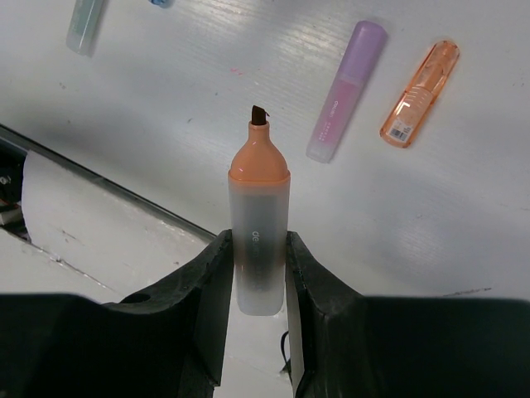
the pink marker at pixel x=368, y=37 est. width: 24 millimetres
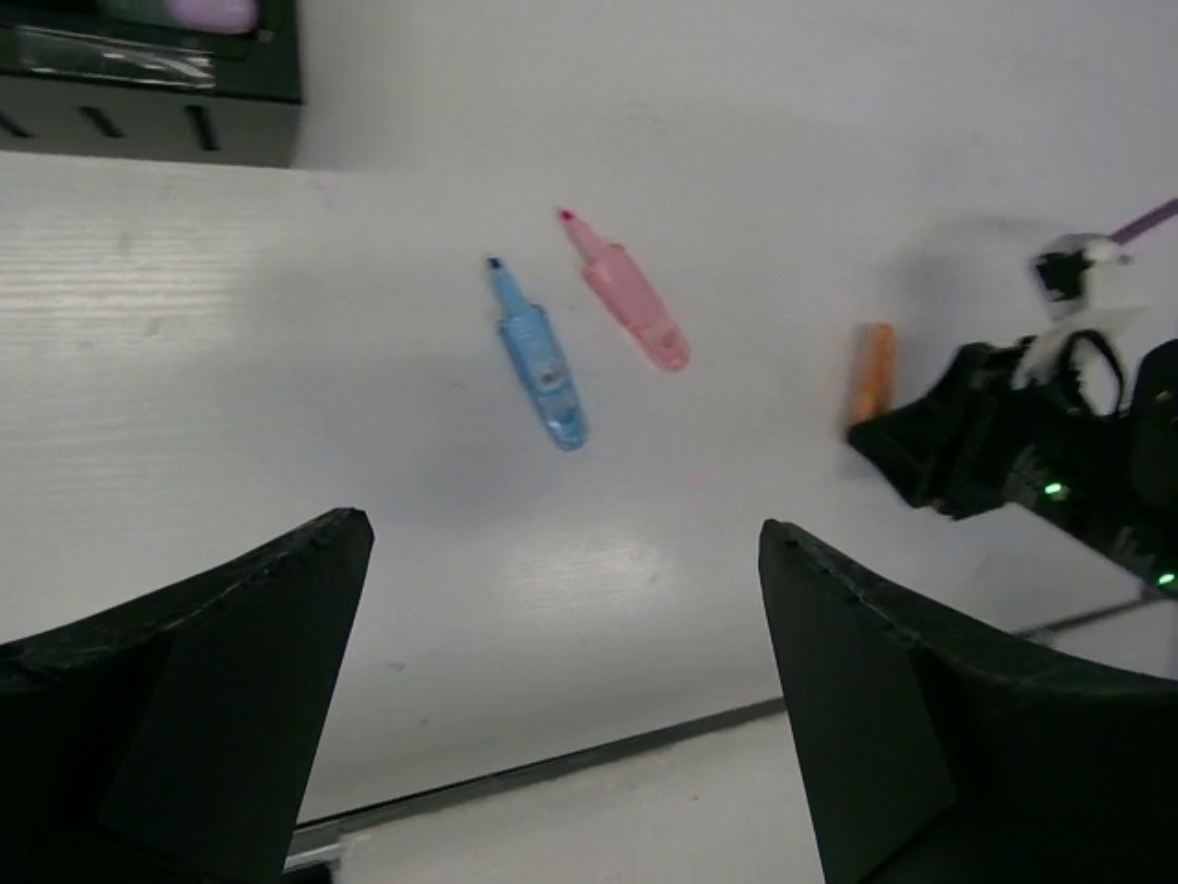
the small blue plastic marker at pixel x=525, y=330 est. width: 26 millimetres
